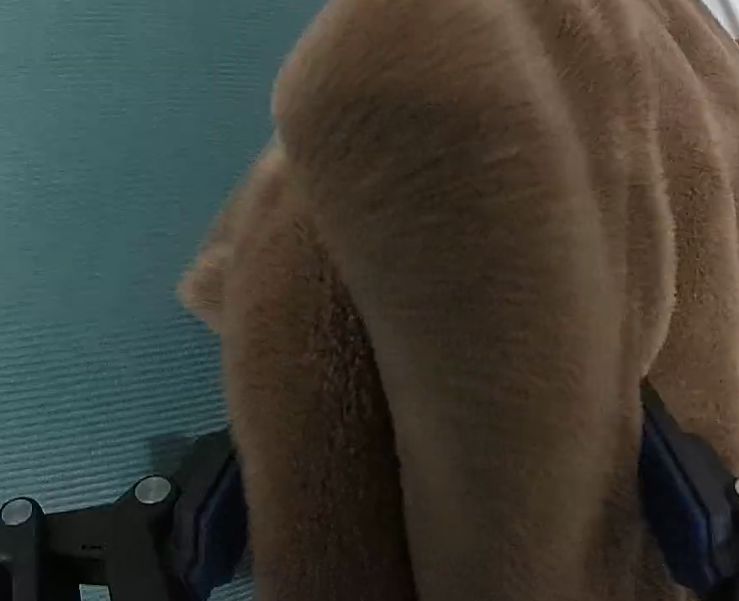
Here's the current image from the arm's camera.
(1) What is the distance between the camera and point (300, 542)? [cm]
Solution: 8.5 cm.
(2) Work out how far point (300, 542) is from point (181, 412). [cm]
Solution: 6.7 cm.
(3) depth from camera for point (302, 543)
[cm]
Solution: 8.5 cm.
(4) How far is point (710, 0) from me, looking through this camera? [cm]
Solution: 77.5 cm.
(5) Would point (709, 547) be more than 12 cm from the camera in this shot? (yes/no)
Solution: No.
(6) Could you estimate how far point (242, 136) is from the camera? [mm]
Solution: 156 mm.
